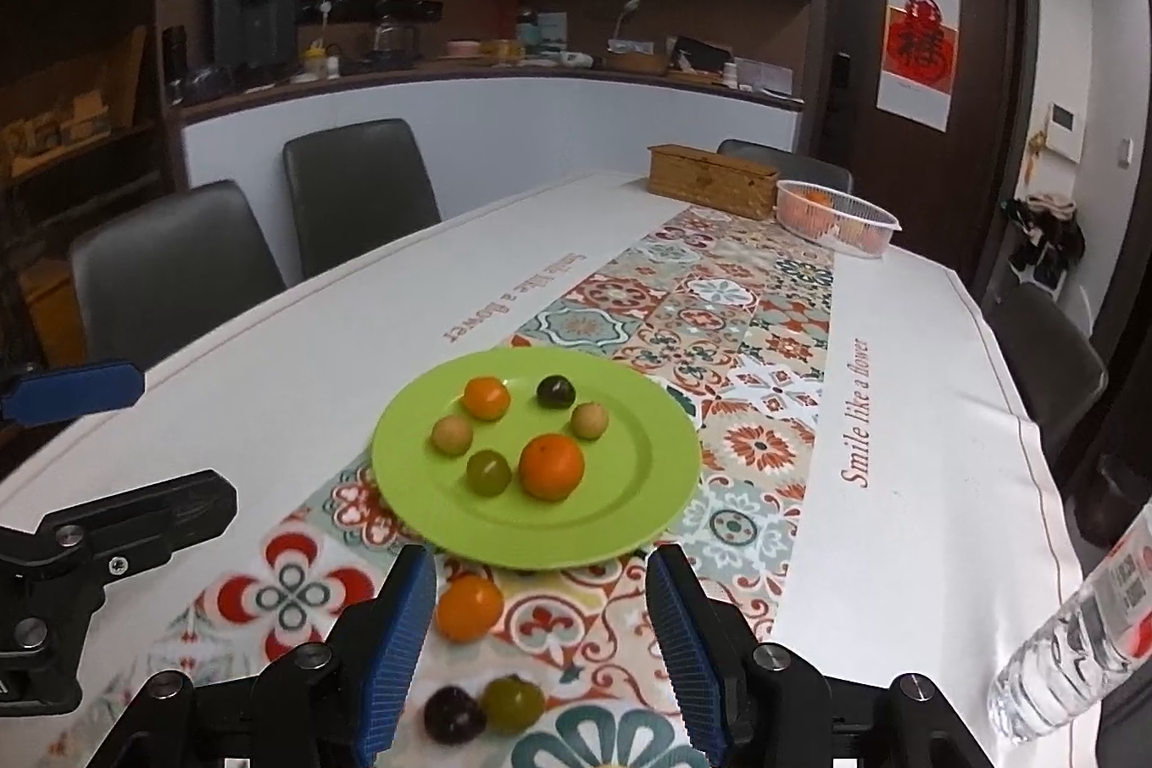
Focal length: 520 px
**Question:** Measured lengthwise in real life, which is shorter, the green fruit at pixel (512, 701) or the bigger orange at pixel (549, 464)?
**Answer:** the green fruit

**Question:** quick depth q: does the bigger orange at pixel (549, 464) need to go farther from the cam or closer to the cam to get to the green fruit at pixel (512, 701)?
**Answer:** closer

**Question:** Direction in the image for moving the green fruit at pixel (512, 701) to the bigger orange at pixel (549, 464)? Answer up or down.
**Answer:** up

**Question:** On the screen, to get to the green plate at pixel (643, 464), which vertical direction does the green fruit at pixel (512, 701) need to take?
**Answer:** up

**Question:** What is the depth of the green fruit at pixel (512, 701) relative to the green plate at pixel (643, 464), as seen from the camera: farther or closer?
**Answer:** closer

